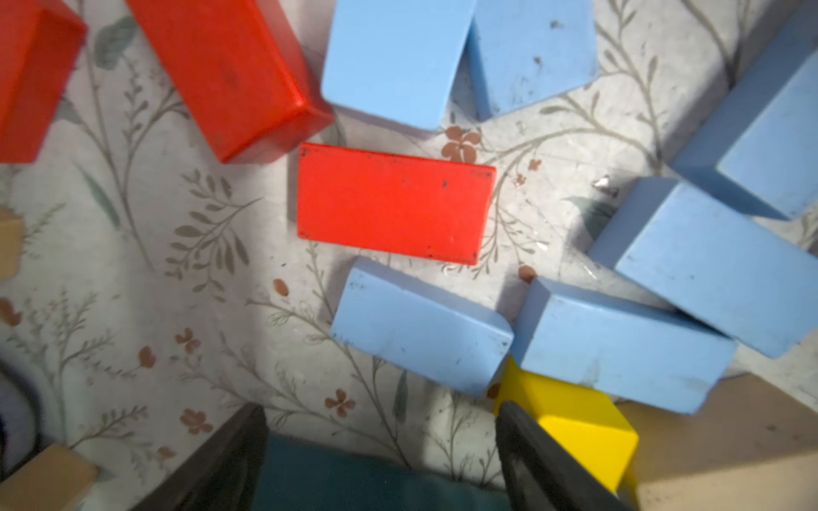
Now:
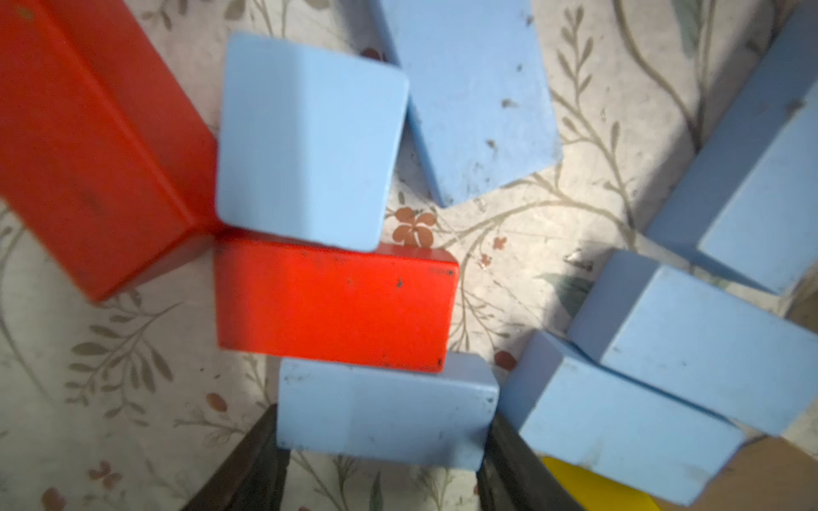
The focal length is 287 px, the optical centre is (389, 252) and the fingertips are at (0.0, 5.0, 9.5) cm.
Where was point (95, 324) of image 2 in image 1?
[194, 210]
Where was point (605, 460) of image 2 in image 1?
[604, 378]
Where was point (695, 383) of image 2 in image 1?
[700, 296]
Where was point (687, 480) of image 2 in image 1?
[688, 390]
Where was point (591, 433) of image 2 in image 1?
[588, 354]
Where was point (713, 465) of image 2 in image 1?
[712, 375]
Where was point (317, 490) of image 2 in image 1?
[353, 375]
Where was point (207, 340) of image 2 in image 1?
[278, 232]
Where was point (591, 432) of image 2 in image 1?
[588, 353]
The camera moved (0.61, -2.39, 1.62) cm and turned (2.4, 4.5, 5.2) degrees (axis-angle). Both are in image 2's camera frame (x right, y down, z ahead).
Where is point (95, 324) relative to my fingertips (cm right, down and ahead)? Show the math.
In image 1: (194, 210)
Lens distortion: small, but non-square pixels can throw off triangulation
Depth by eye: about 8.7 cm
Right of the camera: about -8.9 cm
Down from the camera: about 2.0 cm
From the fingertips = (right, down, depth) - fingertips = (-8.9, 2.0, 8.7) - (0.0, 5.0, 9.5) = (-8.9, -3.0, -0.8) cm
Would the fingertips close on that exact spot? no
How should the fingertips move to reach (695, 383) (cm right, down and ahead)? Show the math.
In image 1: (700, 296)
Lens distortion: small
Corrected for the turn = (700, 296) rotated by (-2.4, -4.5, -5.2) degrees = (659, 279)
Shift in y = 279 - 383 = -104 px
Pixels from centre = 279 - 252 = 27 px
Depth = (focal length * move down - pixels from centre * move ahead) / shift = (287 * (-2.39) - 27 * 1.62) / (-104) = (-685.93 - 43.74) / (-104) = -729.67 / (-104) = 7.0 cm
Right of the camera: about 7.5 cm
Down from the camera: about 3.0 cm
From the fingertips = (right, down, depth) - fingertips = (7.5, 3.0, 7.0) - (0.0, 5.0, 9.5) = (7.5, -2.0, -2.5) cm
Would the fingertips close on that exact spot? no
